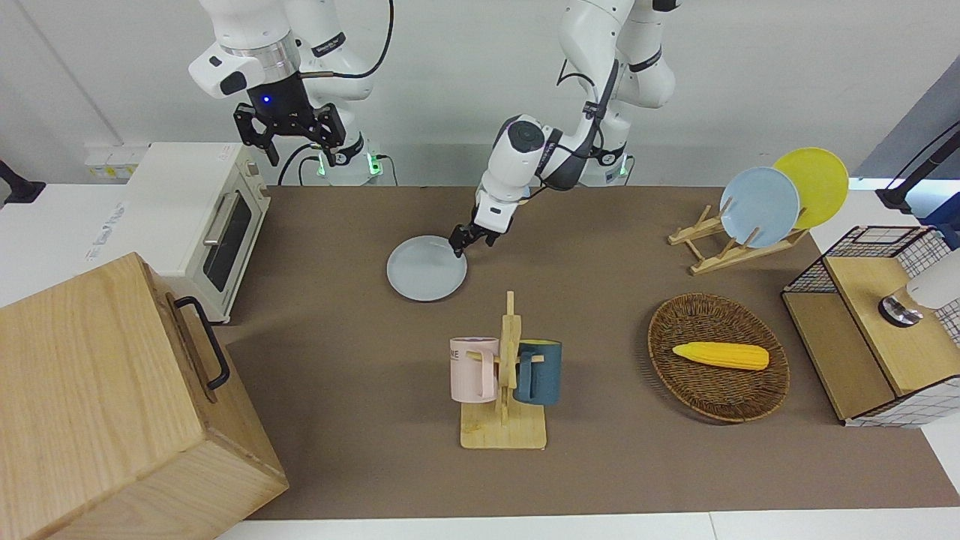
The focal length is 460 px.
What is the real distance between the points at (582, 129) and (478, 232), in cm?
30.0
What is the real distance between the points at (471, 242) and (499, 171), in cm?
21.3
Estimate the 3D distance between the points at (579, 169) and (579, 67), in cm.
18.5
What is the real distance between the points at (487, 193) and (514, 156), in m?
0.11
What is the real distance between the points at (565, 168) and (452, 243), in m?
0.29
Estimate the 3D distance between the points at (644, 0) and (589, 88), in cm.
20.6
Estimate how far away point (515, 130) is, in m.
0.81
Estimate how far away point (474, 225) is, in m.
0.98
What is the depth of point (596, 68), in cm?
84.1
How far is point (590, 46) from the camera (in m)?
0.82
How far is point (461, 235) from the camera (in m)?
0.97
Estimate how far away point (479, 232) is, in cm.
100.3
